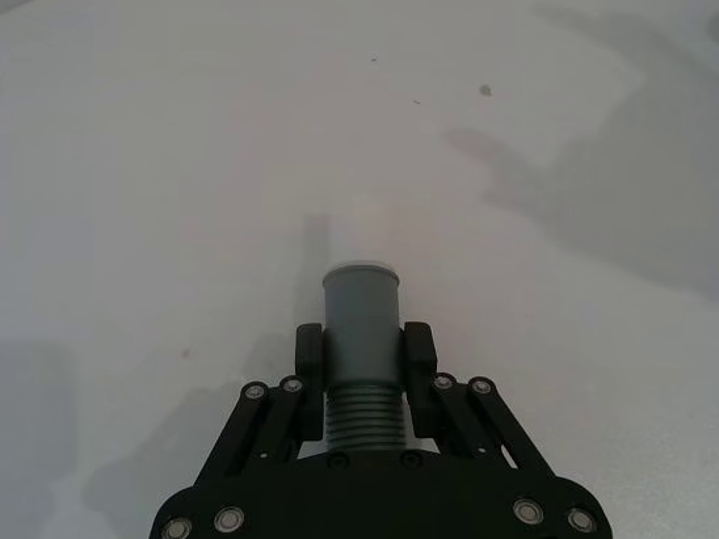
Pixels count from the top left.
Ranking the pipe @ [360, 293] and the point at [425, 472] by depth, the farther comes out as the pipe @ [360, 293].
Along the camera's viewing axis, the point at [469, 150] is 23.5cm out.
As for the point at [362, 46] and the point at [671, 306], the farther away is the point at [362, 46].
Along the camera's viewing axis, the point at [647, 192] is 22.4cm out.
